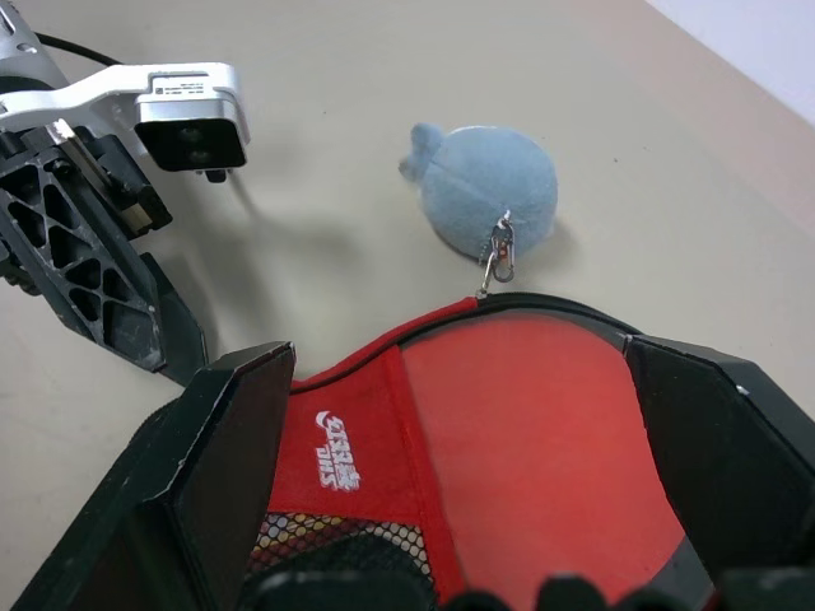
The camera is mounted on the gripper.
**Question:** Where would the small pale blue-grey plush ball be in the camera's coordinate system (x forward, y left, z up)? Give x, y, z in inches.
**Answer:** (9.6, -1.7, 2.2)

**Question:** Using the camera axes x forward, y left, z up, what are the x, y, z coordinates of the little metal clip in inches?
**Answer:** (10.2, -2.0, 0.9)

